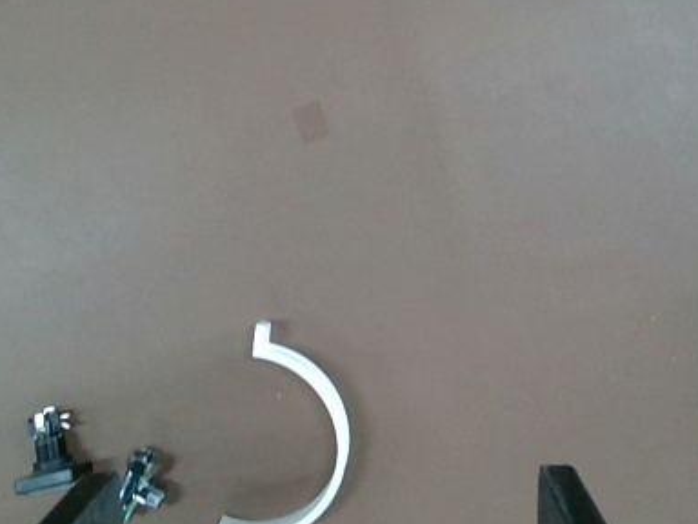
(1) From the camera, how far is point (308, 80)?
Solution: 0.564 m
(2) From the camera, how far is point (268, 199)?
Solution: 0.576 m
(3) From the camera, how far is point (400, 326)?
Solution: 0.573 m
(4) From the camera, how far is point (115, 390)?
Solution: 0.603 m
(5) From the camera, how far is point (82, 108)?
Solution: 0.586 m
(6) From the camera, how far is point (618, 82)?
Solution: 0.537 m
